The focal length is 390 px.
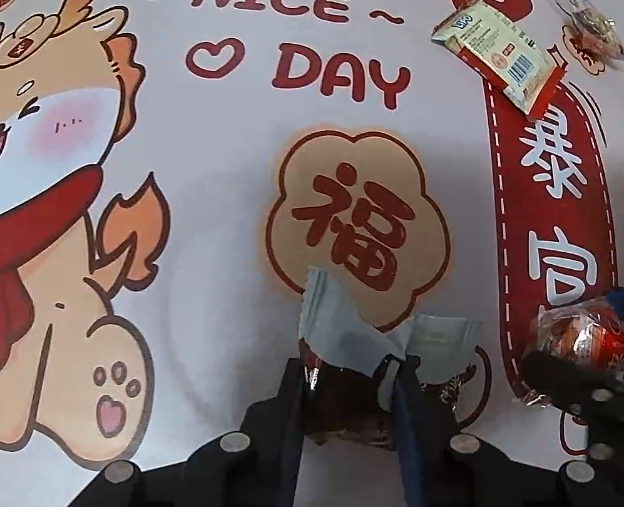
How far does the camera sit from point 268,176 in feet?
0.526

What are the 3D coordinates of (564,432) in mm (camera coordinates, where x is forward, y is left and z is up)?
(149, -127, -91)

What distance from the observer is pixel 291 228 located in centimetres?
15.6

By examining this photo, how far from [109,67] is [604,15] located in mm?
452

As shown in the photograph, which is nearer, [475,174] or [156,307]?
[156,307]

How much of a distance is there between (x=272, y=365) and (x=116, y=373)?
6.4 cm

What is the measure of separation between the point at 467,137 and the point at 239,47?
0.126 metres

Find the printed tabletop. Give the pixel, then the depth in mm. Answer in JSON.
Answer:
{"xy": [195, 201], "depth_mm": 154}

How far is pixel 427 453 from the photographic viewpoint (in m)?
0.073

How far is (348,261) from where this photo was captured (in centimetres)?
15.6

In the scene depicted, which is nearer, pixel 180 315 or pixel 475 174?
pixel 180 315

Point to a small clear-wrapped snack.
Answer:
(593, 19)

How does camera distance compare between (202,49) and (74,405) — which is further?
(202,49)

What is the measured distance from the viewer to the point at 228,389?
0.452 ft

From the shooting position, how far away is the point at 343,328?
0.118m

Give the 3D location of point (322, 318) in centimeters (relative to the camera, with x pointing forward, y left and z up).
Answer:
(12.2, -0.3, -2.1)

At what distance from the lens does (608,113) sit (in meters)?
0.211

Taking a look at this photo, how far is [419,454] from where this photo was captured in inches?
2.87

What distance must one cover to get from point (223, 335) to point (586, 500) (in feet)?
0.423
